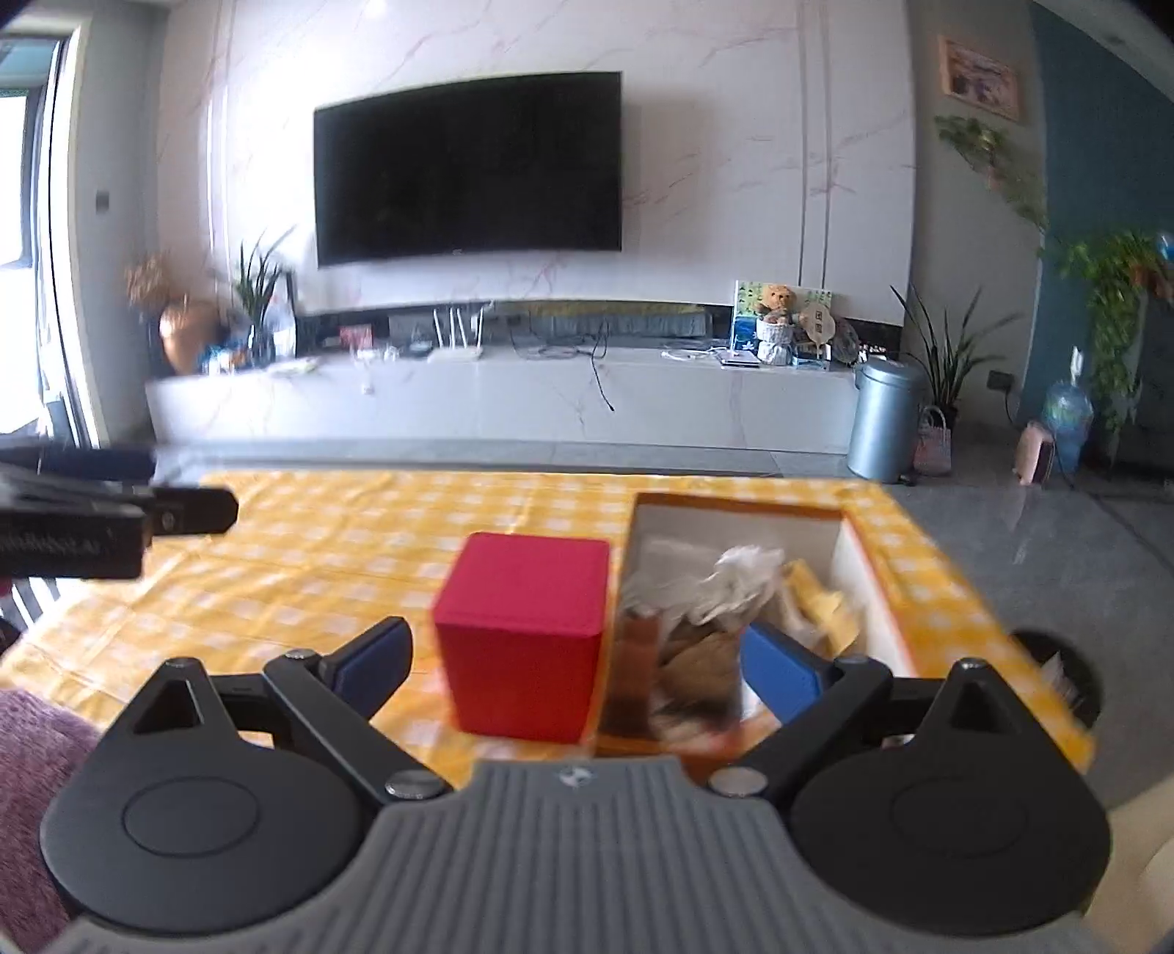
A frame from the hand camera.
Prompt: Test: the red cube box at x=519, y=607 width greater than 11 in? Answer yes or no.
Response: no

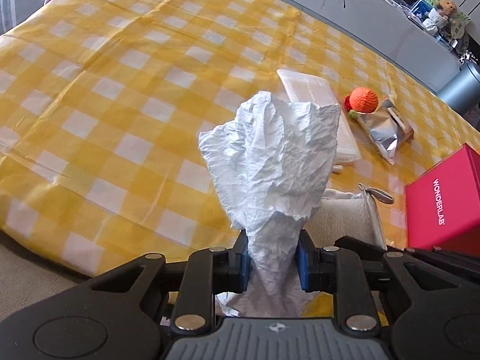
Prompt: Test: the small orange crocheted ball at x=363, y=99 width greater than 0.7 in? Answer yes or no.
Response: yes

